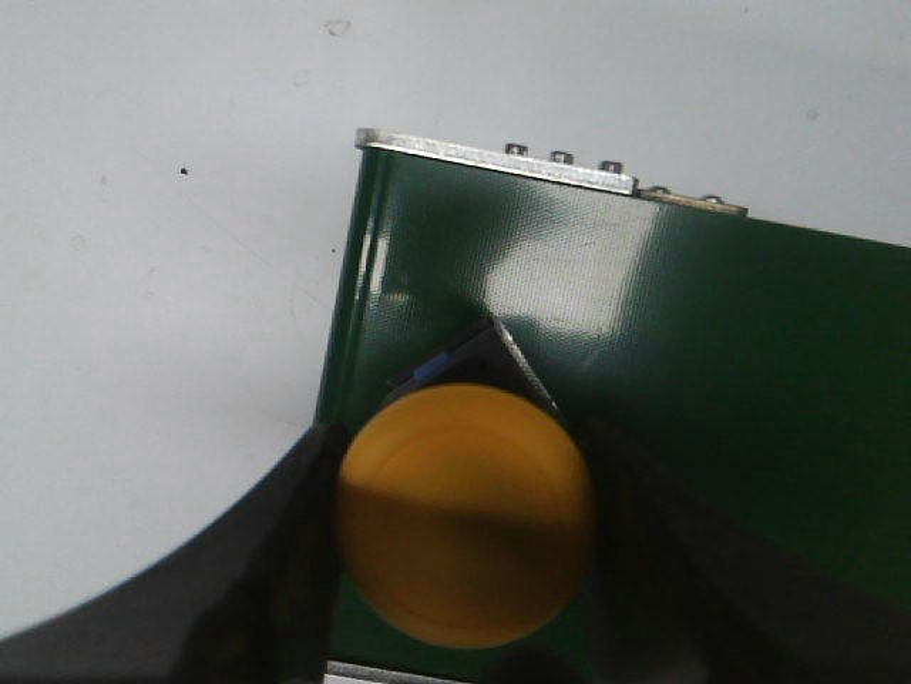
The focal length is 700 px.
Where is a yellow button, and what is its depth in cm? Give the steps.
Pixel: (463, 513)
Edges: (464, 385), (464, 647)
Span in the image = 647 - 385 = 262 px
Physical span: about 3.8 cm
Depth = focal length * physical span / span in the image = 700 * 3.8 / 262 = 10.2 cm
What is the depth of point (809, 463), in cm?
20.5
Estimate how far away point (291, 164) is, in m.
0.265
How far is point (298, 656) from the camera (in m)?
0.092
